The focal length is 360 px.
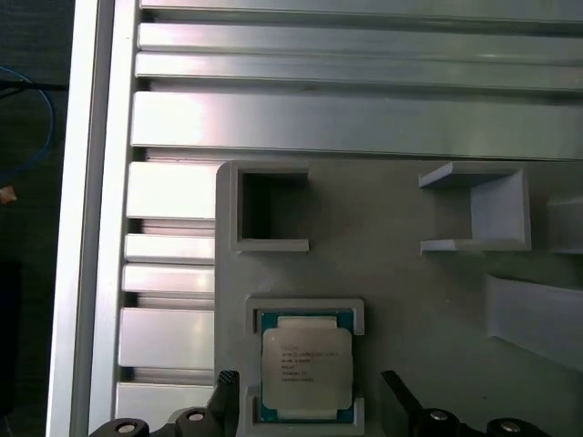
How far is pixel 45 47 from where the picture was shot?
110.2 centimetres

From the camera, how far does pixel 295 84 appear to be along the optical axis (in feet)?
0.66

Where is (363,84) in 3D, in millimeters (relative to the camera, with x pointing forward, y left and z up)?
(200, -40, 77)

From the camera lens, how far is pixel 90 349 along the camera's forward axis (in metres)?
0.19

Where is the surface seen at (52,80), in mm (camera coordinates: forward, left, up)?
(1097, 738, 439)

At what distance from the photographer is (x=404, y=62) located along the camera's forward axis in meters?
0.20

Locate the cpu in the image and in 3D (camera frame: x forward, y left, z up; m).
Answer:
[307,365], at (0.169, -0.007, -0.067)

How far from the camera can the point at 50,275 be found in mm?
1060

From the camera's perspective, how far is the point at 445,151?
0.20 metres

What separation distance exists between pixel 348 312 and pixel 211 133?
0.12 m

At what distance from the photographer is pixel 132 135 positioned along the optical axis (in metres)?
0.20

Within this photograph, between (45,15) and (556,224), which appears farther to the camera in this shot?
(45,15)

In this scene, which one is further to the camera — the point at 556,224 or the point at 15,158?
the point at 15,158

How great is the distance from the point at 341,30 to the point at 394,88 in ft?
0.15

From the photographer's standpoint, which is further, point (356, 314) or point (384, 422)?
point (356, 314)

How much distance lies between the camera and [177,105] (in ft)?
0.65

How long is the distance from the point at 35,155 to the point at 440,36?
4.078ft

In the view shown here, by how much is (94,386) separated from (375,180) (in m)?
0.19
